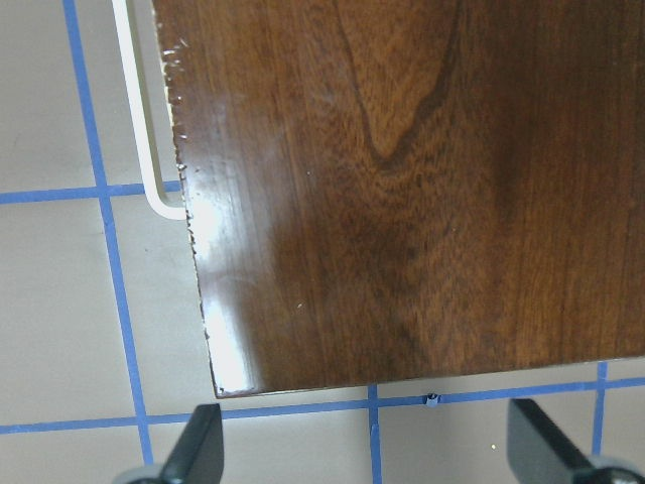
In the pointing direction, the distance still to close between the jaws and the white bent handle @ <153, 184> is 0.141 m.
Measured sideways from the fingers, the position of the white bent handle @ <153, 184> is 0.121 m to the left.
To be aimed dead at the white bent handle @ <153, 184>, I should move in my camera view up.
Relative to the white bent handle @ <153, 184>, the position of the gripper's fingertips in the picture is lower.
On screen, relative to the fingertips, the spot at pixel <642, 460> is lower.
